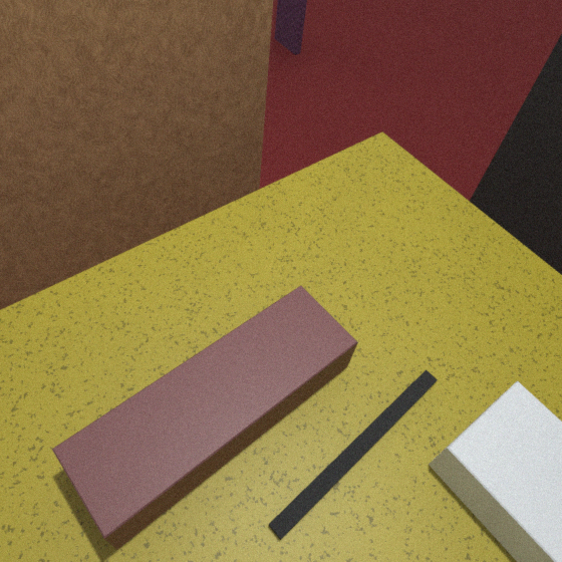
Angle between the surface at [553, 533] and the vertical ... 90 deg
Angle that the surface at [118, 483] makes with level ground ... 0 deg
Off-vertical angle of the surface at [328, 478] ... 90 deg
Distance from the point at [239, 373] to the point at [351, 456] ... 8.9 centimetres
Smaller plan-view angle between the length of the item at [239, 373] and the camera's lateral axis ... 40 deg
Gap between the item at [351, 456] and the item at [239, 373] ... 3.9 centimetres
